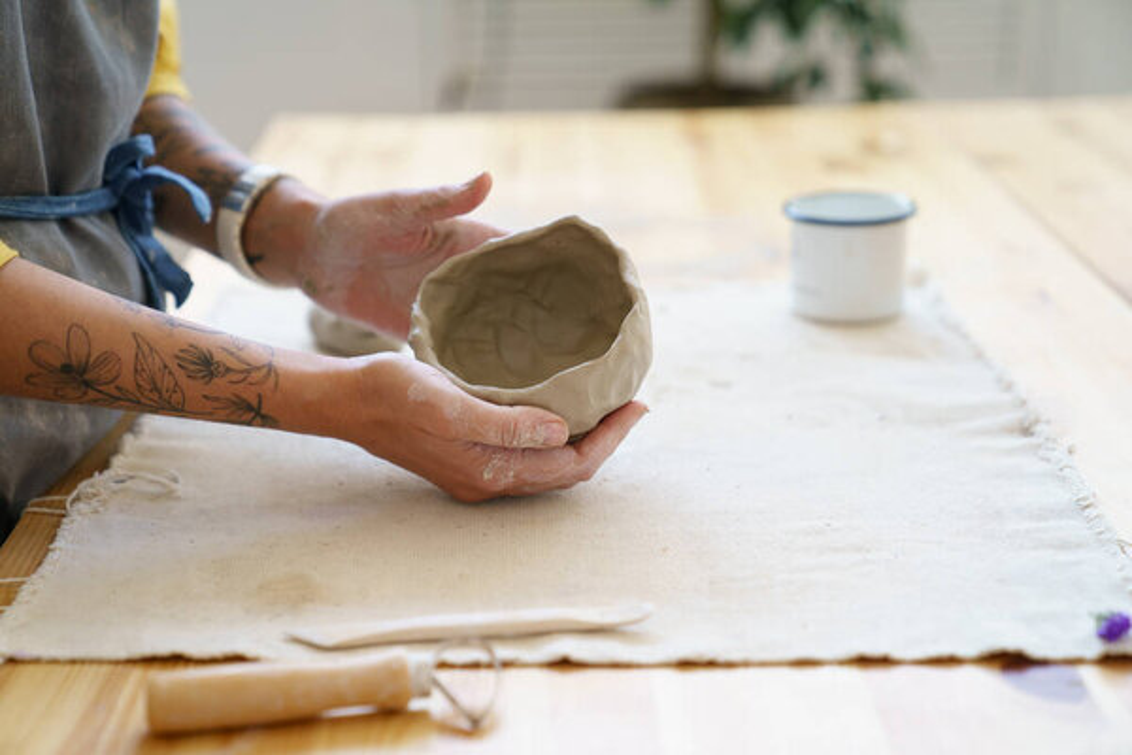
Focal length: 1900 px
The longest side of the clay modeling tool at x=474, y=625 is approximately 173 mm.
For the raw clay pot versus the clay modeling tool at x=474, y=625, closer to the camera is the clay modeling tool.
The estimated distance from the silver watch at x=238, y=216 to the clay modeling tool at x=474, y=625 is 389 mm.
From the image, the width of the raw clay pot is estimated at 137 mm.
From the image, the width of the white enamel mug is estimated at 89 mm.
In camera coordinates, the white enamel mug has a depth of 1276 mm.
